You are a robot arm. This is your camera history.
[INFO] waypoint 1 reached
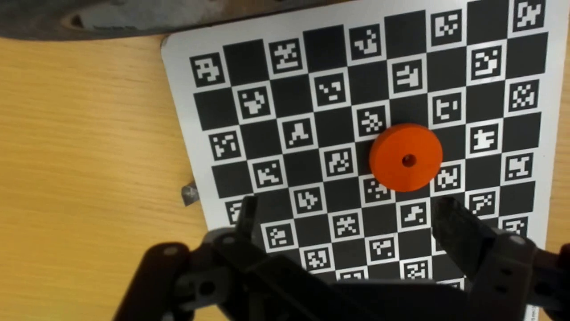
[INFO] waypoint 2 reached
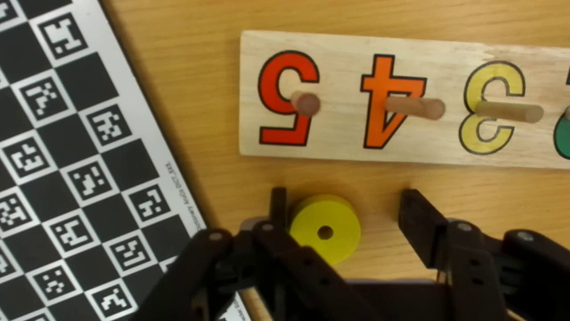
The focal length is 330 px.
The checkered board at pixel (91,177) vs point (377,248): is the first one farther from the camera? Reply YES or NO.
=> NO
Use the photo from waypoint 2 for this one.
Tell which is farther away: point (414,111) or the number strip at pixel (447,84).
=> the number strip at pixel (447,84)
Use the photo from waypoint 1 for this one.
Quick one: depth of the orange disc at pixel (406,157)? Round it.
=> About 18 centimetres.
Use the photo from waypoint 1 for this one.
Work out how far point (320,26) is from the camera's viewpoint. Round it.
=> 16 centimetres.
